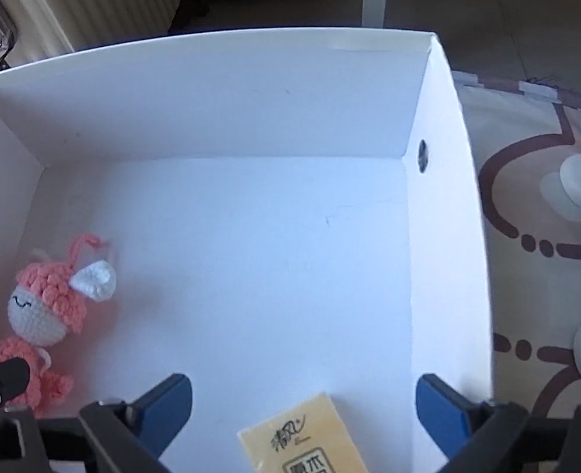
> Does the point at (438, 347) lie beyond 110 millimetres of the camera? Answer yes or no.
yes
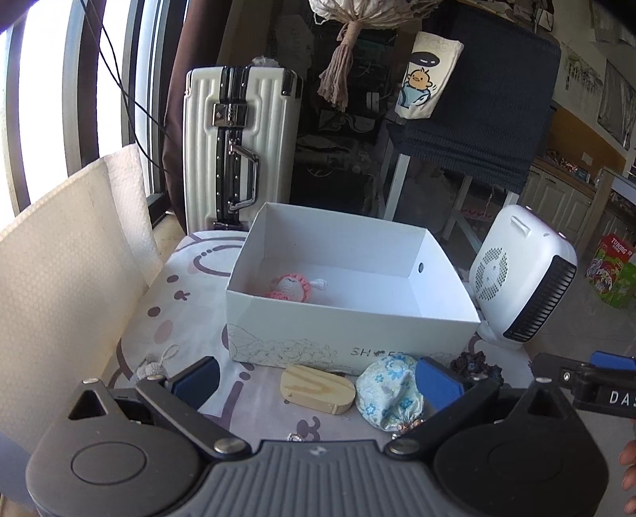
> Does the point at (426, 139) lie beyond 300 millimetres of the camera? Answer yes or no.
yes
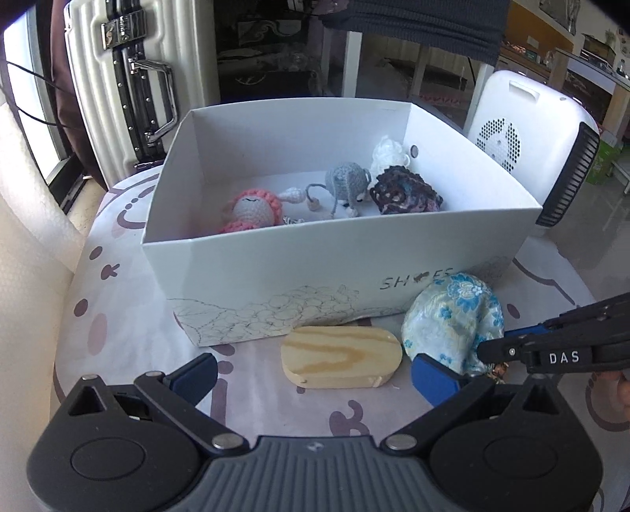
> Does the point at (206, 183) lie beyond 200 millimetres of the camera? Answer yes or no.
yes
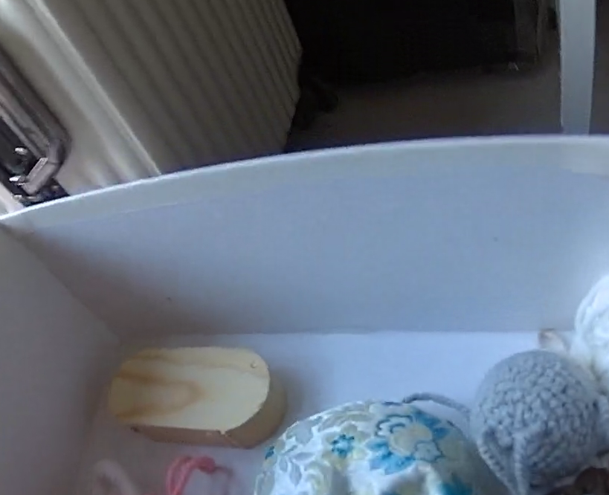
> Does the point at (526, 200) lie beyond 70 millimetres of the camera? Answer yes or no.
yes
